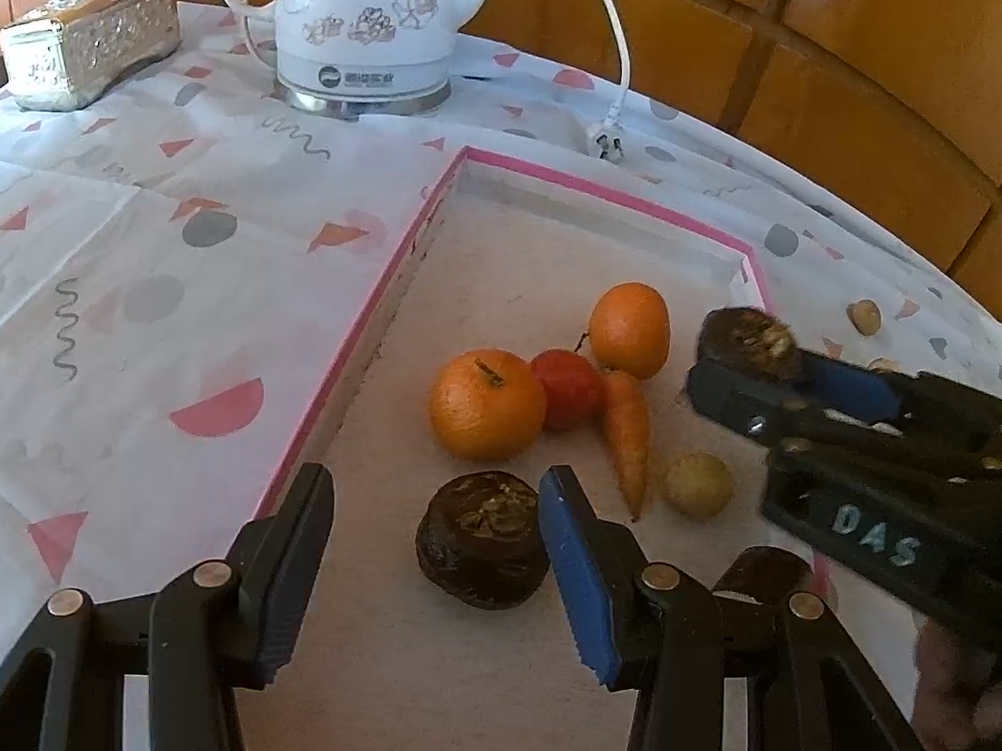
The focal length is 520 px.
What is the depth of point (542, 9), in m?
0.412
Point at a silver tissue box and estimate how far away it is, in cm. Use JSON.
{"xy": [110, 26], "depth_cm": 33.7}
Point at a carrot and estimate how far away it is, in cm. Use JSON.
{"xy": [626, 422], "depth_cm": 17.9}
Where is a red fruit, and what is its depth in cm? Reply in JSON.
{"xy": [574, 389], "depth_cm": 18.0}
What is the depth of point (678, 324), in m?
0.247
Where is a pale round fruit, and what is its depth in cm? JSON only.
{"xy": [700, 487], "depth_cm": 16.0}
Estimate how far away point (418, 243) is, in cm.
23.6
